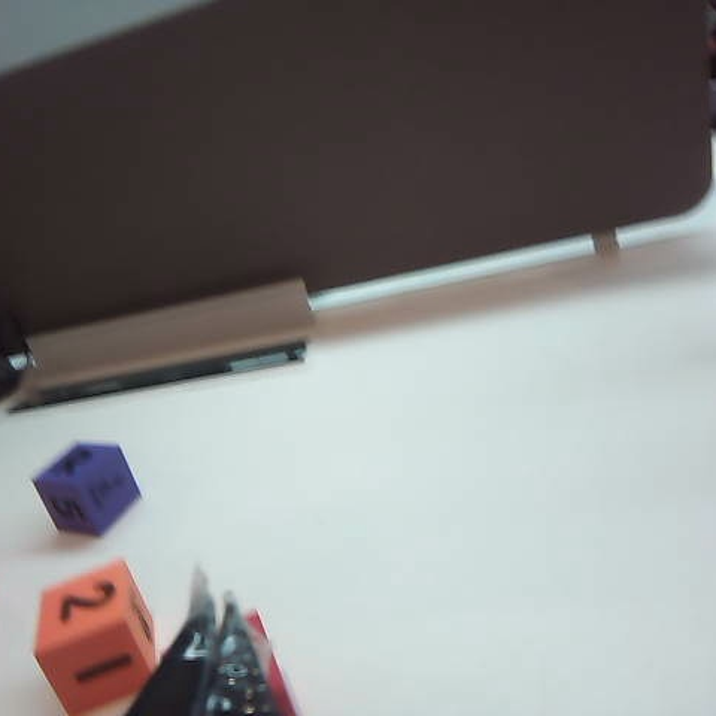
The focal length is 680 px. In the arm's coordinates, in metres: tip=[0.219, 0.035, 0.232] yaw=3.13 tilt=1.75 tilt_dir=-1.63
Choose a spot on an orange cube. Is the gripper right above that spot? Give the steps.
Orange cube: pixel (96, 633)
Spot straight below the gripper: below the picture
Gap right in the picture ≈ -0.143 m
Gap up in the picture ≈ 0.206 m
Picture right, in the arm's axes = (cos(yaw), sin(yaw)) = (cos(3.13), sin(3.13)) = (-1.000, 0.012)
Picture up, in the arm's axes = (-sin(yaw), cos(yaw)) = (-0.012, -1.000)
Move = gap right × picture right + gap up × picture up = -0.143 × (-1.000, 0.012) + 0.206 × (-0.012, -1.000) = (0.141, -0.208) m
Target = tip + move = (0.219, 0.035) + (0.141, -0.208) = (0.360, -0.173) m
Distance to move = √(0.141² + (-0.208)²) = 0.251 m
Lined up (within 0.02 m)? 0.251 ≥ 0.02, so no
